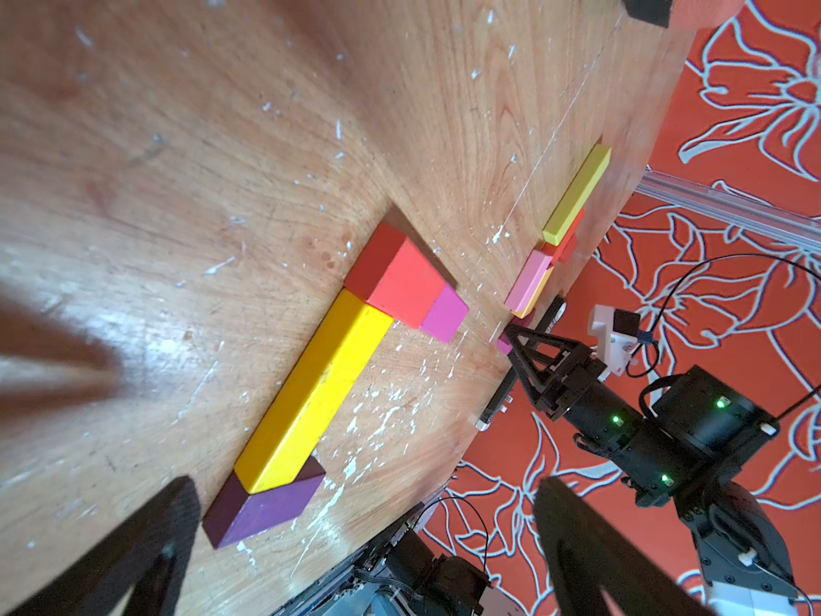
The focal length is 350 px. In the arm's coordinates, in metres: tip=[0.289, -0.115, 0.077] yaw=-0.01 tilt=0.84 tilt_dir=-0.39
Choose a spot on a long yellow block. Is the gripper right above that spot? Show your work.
Long yellow block: pixel (353, 328)
Going straight down, the gripper lands at: (245, 364)
Gap right in the picture ≈ 0.041 m
Gap up in the picture ≈ -0.004 m
Picture right, in the arm's axes = (cos(yaw), sin(yaw)) = (cos(-0.01), sin(-0.01)) = (1.000, -0.010)
Picture up, in the arm's axes = (-sin(yaw), cos(yaw)) = (0.010, 1.000)
Move = gap right · picture right + gap up · picture up = 0.041 · (1.000, -0.010) + (-0.004) · (0.010, 1.000) = (0.041, -0.004) m
Target = tip + move = (0.289, -0.115) + (0.041, -0.004) = (0.330, -0.119) m
Length of the move = √(0.041² + (-0.004)²) = 0.041 m
Lined up (within 0.02 m)? 0.041 ≥ 0.02, so no
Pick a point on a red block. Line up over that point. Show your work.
Red block: pixel (394, 278)
Going straight down, the gripper lands at: (245, 364)
Gap right in the picture ≈ 0.064 m
Gap up in the picture ≈ 0.009 m
Picture right, in the arm's axes = (cos(yaw), sin(yaw)) = (cos(-0.01), sin(-0.01)) = (1.000, -0.010)
Picture up, in the arm's axes = (-sin(yaw), cos(yaw)) = (0.010, 1.000)
Move = gap right · picture right + gap up · picture up = 0.064 · (1.000, -0.010) + 0.009 · (0.010, 1.000) = (0.064, 0.008) m
Target = tip + move = (0.289, -0.115) + (0.064, 0.008) = (0.353, -0.107) m
Length of the move = √(0.064² + 0.008²) = 0.064 m
Lined up before moving (within 0.02 m)? 0.064 ≥ 0.02, so no
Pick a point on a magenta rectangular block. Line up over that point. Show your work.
Magenta rectangular block: pixel (243, 514)
Going straight down, the gripper lands at: (245, 364)
Gap right in the picture ≈ -0.025 m
Gap up in the picture ≈ -0.064 m
Picture right, in the arm's axes = (cos(yaw), sin(yaw)) = (cos(-0.01), sin(-0.01)) = (1.000, -0.010)
Picture up, in the arm's axes = (-sin(yaw), cos(yaw)) = (0.010, 1.000)
Move = gap right · picture right + gap up · picture up = -0.025 · (1.000, -0.010) + (-0.064) · (0.010, 1.000) = (-0.026, -0.064) m
Target = tip + move = (0.289, -0.115) + (-0.026, -0.064) = (0.263, -0.179) m
Length of the move = √((-0.026)² + (-0.064)²) = 0.069 m
Lined up before moving (within 0.02 m)? 0.069 ≥ 0.02, so no
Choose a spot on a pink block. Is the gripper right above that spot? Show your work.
Pink block: pixel (449, 311)
Going straight down, the gripper lands at: (245, 364)
Gap right in the picture ≈ 0.118 m
Gap up in the picture ≈ -0.047 m (as if seen from straight overhead; perspective puts the point's pixel above the landing spot)
Picture right, in the arm's axes = (cos(yaw), sin(yaw)) = (cos(-0.01), sin(-0.01)) = (1.000, -0.010)
Picture up, in the arm's axes = (-sin(yaw), cos(yaw)) = (0.010, 1.000)
Move = gap right · picture right + gap up · picture up = 0.118 · (1.000, -0.010) + (-0.047) · (0.010, 1.000) = (0.118, -0.048) m
Target = tip + move = (0.289, -0.115) + (0.118, -0.048) = (0.407, -0.163) m
Length of the move = √(0.118² + (-0.048)²) = 0.127 m
Lined up (within 0.02 m)? 0.127 ≥ 0.02, so no
